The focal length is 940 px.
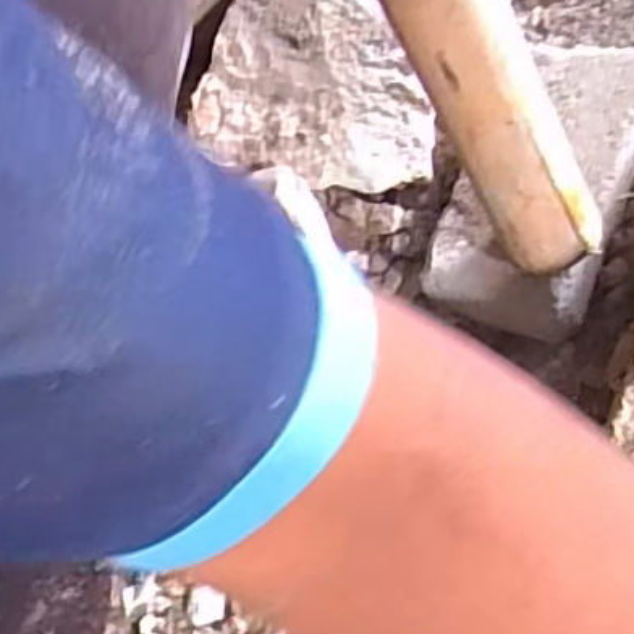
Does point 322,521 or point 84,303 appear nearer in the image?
point 84,303

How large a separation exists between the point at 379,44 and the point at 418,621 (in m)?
0.431

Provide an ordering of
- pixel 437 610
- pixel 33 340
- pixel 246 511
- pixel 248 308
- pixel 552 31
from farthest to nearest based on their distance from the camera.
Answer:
1. pixel 552 31
2. pixel 437 610
3. pixel 246 511
4. pixel 248 308
5. pixel 33 340

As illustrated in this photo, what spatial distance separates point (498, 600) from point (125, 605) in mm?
351

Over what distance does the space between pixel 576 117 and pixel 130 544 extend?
0.451 m

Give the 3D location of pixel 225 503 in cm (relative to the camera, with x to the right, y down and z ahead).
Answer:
(-1.9, 3.9, 19.6)

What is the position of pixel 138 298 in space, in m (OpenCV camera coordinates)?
(-0.030, -0.003, 0.162)

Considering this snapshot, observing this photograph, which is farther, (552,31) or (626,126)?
(552,31)

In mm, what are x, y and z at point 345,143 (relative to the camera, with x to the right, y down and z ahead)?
(18, -110, 587)

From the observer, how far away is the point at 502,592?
0.736ft

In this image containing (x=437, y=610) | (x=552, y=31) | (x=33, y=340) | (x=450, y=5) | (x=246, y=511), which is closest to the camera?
(x=33, y=340)

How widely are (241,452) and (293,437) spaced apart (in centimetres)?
1.2

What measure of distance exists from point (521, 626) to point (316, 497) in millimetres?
62

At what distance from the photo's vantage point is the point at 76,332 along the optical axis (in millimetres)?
155

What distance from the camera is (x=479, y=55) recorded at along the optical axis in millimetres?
429

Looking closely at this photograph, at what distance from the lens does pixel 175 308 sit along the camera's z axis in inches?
6.57

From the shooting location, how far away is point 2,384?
0.152 metres

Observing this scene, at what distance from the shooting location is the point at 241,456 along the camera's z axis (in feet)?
0.615

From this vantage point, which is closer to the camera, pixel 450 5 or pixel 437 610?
pixel 437 610

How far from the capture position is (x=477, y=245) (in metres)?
0.567

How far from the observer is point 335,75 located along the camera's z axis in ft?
1.930

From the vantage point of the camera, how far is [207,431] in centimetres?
17.7

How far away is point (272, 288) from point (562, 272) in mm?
372
